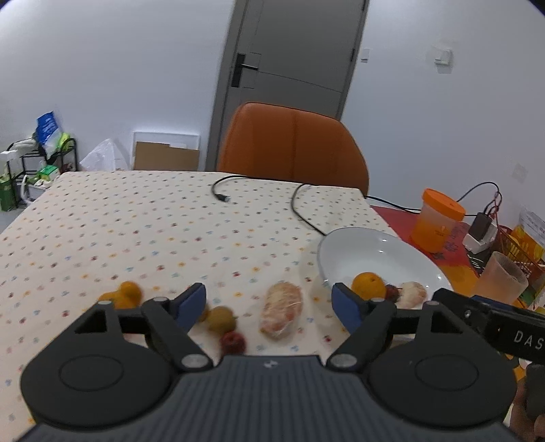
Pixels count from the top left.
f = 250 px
**Work out how far the surface at (106, 78) is from the surface at (105, 168). Answer in centimetres.**
about 60.6 cm

**Determine the distance from the surface at (290, 89) to the orange chair @ (292, 146). Answer in centimetres.**
about 102.2 cm

**What is the depth value of the surface at (107, 351)? Answer in centimetres.**
about 5.5 cm

**Tell me the distance from the camera to the small red fruit @ (233, 343). Answer in centimetres.**
about 18.5 cm

